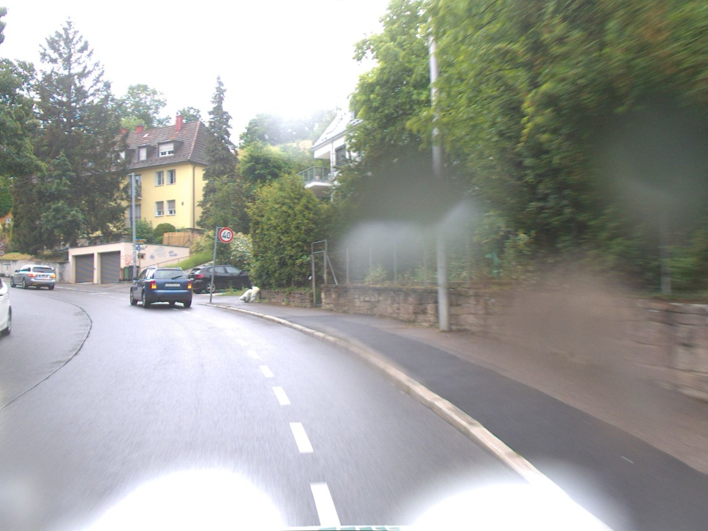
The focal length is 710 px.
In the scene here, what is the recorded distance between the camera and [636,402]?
7102 mm

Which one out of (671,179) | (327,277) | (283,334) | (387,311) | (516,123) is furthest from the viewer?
(327,277)

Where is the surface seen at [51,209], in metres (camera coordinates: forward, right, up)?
(59.40, -25.40, 4.48)

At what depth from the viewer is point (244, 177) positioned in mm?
67016

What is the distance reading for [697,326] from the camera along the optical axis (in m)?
7.26

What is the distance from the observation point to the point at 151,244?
54599mm

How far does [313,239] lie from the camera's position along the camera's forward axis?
24718mm

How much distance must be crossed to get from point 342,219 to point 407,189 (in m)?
3.73

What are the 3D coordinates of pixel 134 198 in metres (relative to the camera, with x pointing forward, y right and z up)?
(69.38, -21.48, 6.20)

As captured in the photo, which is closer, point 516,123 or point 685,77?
point 685,77

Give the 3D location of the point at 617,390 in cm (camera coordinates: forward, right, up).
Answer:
(770, 281, -127)

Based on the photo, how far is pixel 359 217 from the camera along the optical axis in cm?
2535

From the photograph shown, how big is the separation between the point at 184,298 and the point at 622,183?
1905 centimetres

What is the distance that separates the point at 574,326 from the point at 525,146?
242 centimetres

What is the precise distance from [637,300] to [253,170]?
60.6m

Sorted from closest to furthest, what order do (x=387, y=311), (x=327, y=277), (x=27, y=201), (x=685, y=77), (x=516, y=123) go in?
1. (x=685, y=77)
2. (x=516, y=123)
3. (x=387, y=311)
4. (x=327, y=277)
5. (x=27, y=201)

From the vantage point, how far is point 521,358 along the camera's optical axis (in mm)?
10108

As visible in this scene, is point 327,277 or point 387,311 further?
point 327,277

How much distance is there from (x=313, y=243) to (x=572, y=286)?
15.2 metres

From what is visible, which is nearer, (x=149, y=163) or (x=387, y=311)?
(x=387, y=311)

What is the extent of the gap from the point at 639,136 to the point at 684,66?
2361 millimetres

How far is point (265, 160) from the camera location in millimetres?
66152

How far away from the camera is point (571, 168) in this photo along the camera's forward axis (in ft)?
29.5
